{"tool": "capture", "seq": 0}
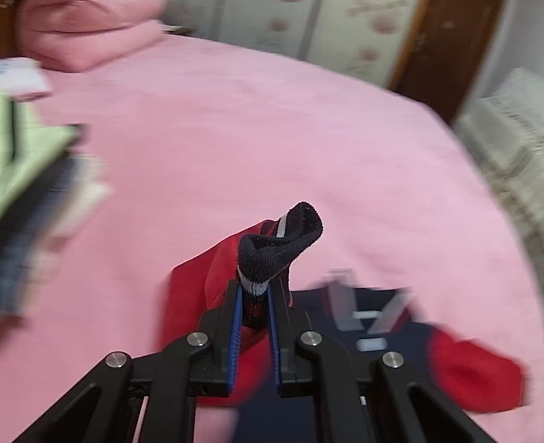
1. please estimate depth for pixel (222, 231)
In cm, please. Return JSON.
{"estimate_cm": 36}
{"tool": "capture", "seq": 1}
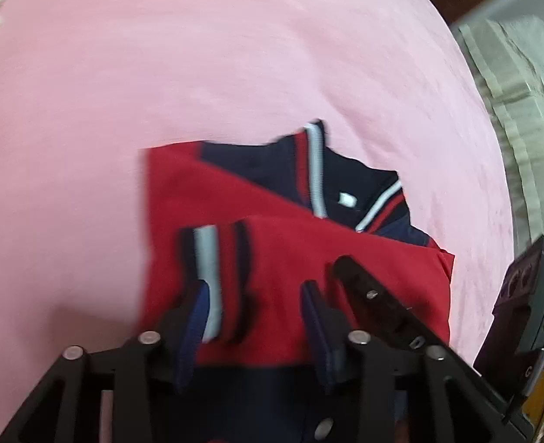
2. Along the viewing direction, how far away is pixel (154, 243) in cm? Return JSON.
{"estimate_cm": 17}
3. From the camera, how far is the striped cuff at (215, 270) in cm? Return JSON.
{"estimate_cm": 17}
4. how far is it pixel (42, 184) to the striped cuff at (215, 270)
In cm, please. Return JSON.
{"estimate_cm": 14}
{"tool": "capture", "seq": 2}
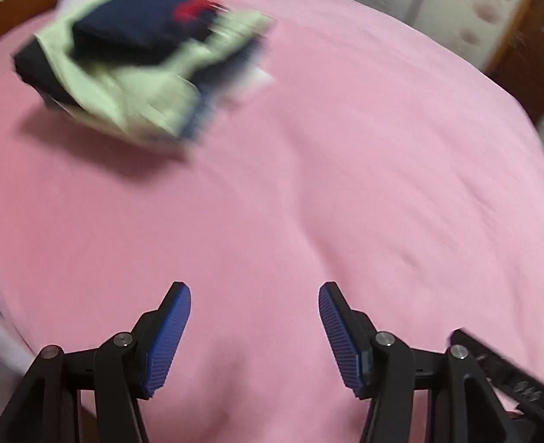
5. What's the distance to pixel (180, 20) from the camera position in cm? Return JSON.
{"estimate_cm": 25}
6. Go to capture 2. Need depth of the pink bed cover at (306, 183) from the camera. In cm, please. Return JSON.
{"estimate_cm": 34}
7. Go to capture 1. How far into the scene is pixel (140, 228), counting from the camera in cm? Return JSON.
{"estimate_cm": 17}
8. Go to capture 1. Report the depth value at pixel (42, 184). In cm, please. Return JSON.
{"estimate_cm": 14}
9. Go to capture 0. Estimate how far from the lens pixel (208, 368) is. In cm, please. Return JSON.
{"estimate_cm": 7}
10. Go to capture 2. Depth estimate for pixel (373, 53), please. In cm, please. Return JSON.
{"estimate_cm": 65}
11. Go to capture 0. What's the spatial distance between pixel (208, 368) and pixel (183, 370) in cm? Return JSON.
{"estimate_cm": 1}
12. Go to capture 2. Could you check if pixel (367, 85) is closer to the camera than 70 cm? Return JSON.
{"estimate": true}
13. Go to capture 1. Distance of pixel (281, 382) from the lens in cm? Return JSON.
{"estimate_cm": 17}
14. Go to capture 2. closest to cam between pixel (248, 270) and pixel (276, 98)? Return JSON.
{"estimate": "pixel (248, 270)"}
